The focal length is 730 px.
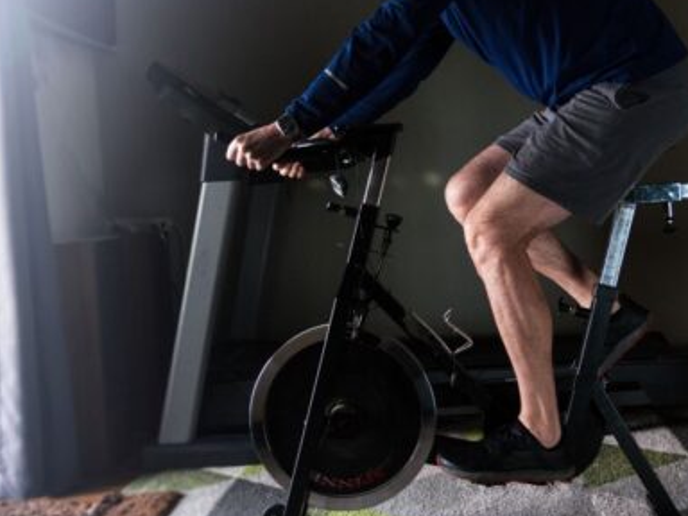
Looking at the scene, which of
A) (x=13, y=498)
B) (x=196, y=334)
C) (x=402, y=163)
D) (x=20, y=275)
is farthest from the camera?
(x=402, y=163)

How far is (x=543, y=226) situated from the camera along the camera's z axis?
4.61ft

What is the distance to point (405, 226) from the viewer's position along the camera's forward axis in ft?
9.10

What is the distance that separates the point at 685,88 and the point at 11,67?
1.17 m

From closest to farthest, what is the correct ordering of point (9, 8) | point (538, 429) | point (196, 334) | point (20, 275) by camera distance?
point (9, 8), point (20, 275), point (538, 429), point (196, 334)

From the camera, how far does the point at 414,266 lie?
109 inches

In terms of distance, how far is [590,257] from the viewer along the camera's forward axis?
274cm

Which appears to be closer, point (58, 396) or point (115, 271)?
point (58, 396)

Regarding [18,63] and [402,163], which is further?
[402,163]

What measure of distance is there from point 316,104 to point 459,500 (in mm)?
997

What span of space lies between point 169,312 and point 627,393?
151 cm

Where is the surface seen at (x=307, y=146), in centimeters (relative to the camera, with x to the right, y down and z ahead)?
(-7, -21, 135)

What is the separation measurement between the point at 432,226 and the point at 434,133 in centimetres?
36

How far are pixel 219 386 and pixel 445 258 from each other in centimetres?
99

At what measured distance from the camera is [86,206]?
2.40 m

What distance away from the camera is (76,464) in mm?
1107

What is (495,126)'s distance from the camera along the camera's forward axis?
2720 mm

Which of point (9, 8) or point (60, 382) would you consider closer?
point (9, 8)

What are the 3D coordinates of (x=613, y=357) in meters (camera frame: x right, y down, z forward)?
(0.57, 0.21, 1.51)

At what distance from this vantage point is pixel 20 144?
1.36 meters

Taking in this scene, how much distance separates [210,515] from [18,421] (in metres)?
0.86

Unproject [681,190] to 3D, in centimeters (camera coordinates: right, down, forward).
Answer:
(67, -13, 137)

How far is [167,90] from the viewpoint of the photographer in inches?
67.4
